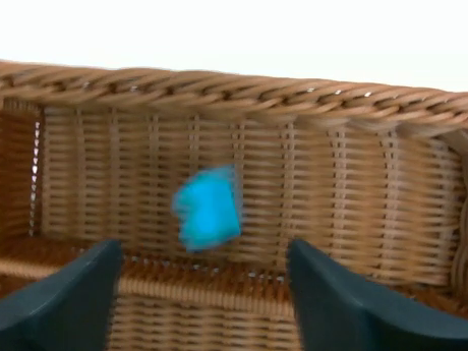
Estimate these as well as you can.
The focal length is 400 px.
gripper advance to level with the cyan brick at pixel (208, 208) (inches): 2
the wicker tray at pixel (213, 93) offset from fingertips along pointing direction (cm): 7
